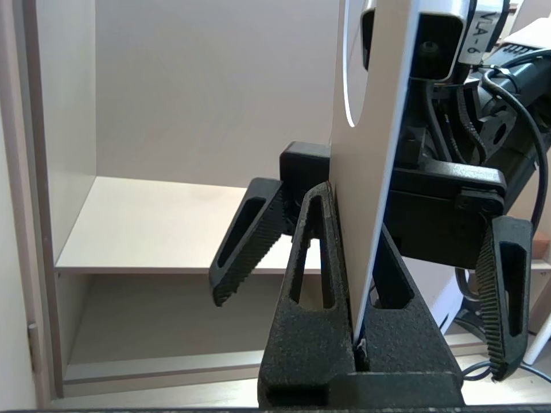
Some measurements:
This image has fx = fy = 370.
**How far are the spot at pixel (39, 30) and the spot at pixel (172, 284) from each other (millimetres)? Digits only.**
909

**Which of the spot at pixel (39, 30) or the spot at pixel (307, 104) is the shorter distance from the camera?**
spot at pixel (39, 30)

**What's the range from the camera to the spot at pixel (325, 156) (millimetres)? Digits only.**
199

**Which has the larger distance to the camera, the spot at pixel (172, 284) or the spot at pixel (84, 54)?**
spot at pixel (172, 284)

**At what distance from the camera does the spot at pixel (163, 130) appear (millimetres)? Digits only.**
1154

